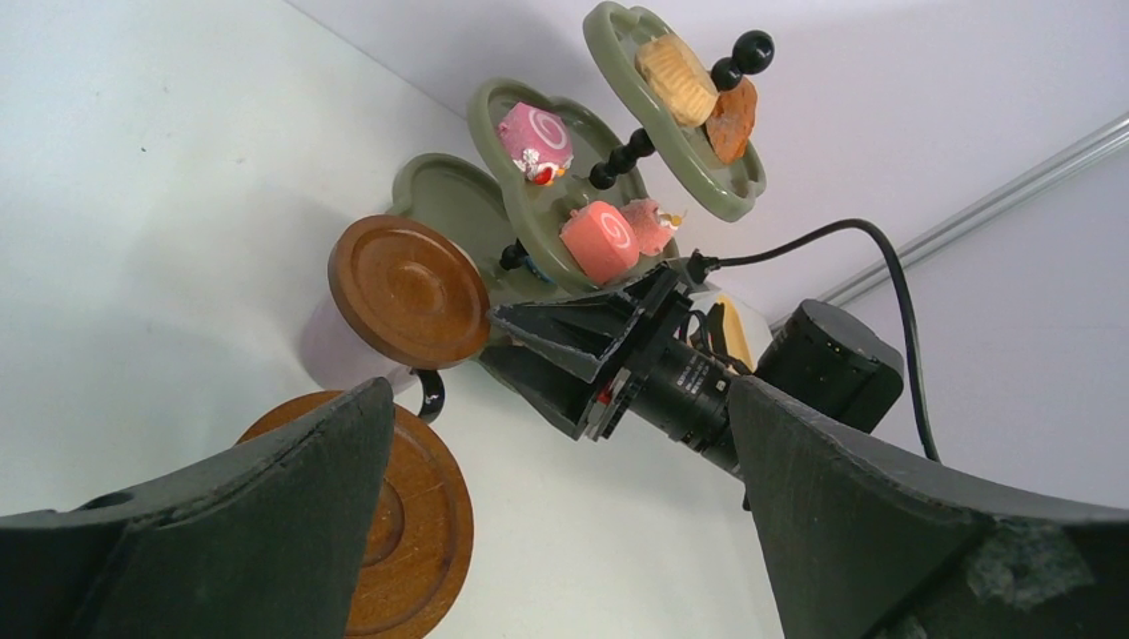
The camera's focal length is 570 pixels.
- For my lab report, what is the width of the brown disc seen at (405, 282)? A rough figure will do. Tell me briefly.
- 107 millimeters
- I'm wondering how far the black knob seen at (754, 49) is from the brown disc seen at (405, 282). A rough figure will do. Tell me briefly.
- ~290 millimeters
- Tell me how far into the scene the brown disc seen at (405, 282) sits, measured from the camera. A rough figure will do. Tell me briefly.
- Close to 359 millimeters.
